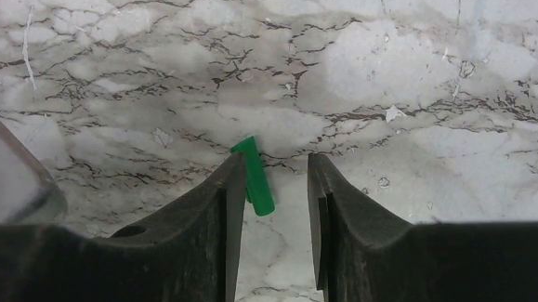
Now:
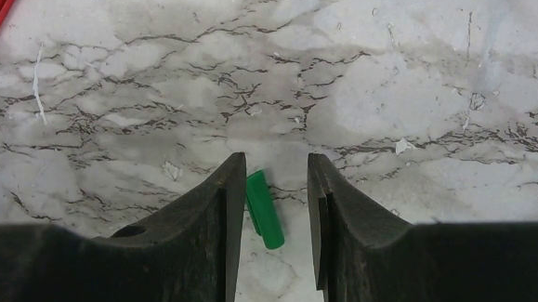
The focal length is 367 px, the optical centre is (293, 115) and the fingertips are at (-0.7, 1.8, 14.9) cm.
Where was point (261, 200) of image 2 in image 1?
[252, 167]
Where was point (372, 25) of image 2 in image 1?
out of view
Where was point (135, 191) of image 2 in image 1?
[125, 158]
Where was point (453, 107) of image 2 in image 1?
[443, 75]
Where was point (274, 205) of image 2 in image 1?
[265, 172]
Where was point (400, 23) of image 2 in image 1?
out of view
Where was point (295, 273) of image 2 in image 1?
[285, 242]
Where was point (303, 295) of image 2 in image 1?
[293, 264]
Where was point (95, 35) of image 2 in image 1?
out of view
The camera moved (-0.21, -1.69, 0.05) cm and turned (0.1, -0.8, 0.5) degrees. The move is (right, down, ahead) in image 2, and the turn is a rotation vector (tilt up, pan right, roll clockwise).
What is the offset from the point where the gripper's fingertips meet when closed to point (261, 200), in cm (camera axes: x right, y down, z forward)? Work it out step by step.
Same point in image 1: (252, 167)
Lens distortion: small
Corrected for the turn = (252, 167) rotated by (-0.1, 0.8, -0.5) degrees = (258, 168)
Disparity in y = 168 - 200 = -32 px
Pixels from centre = 168 - 115 = 53 px
Depth = (focal length * move down - pixels from centre * move ahead) / disparity = (367 * (-1.69) - 53 * 0.05) / (-32) = (-620.23 - 2.65) / (-32) = -622.88 / (-32) = 19.5 cm
Right of the camera = (x - centre x) * depth / focal length = (261 - 293) * 19.5 / 367 = -1.7 cm
Down from the camera = (y - centre y) * depth / focal length = (200 - 115) * 19.5 / 367 = 4.5 cm
From the fingertips = (right, down, depth) - fingertips = (-1.7, 4.5, 19.5) - (-0.7, 1.8, 14.9) = (-1.0, 2.7, 4.6) cm
Between the fingers? no
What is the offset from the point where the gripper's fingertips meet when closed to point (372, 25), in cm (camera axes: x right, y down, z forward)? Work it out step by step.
Same point in image 1: out of view, so can't triangulate
Depth by eye ≈ 18.1 cm
Right of the camera = (x - centre x) * depth / focal length = (372 - 293) * 18.1 / 367 = 3.9 cm
Down from the camera = (y - centre y) * depth / focal length = (25 - 115) * 18.1 / 367 = -4.4 cm
From the fingertips = (right, down, depth) - fingertips = (3.9, -4.4, 18.1) - (-0.7, 1.8, 14.9) = (4.6, -6.2, 3.2) cm
Between the fingers? no
